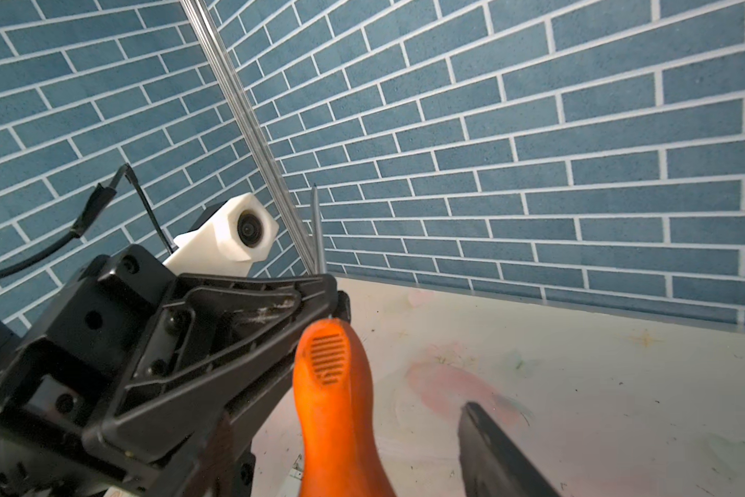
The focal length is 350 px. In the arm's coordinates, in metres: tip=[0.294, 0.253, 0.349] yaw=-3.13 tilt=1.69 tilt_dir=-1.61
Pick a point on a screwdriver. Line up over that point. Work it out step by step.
Screwdriver: at (335, 409)
Going straight down, the gripper lands at: (337, 424)
Error right in the image: about 0.002 m
Error up in the image: about -0.001 m
Image right, in the arm's axes = (cos(yaw), sin(yaw)) = (cos(-3.13), sin(-3.13)) = (-1.000, -0.012)
Image up, in the arm's axes = (-sin(yaw), cos(yaw)) = (0.012, -1.000)
Move = error right * image right + error up * image up = 0.002 * (-1.000, -0.012) + (-0.001) * (0.012, -1.000) = (-0.002, 0.001) m
New position = tip + move = (0.294, 0.253) + (-0.002, 0.001) = (0.292, 0.254) m
Distance to move = sqrt((-0.002)^2 + 0.001^2) = 0.002 m
Lined up before moving (within 0.02 m)? 0.002 < 0.02, so yes
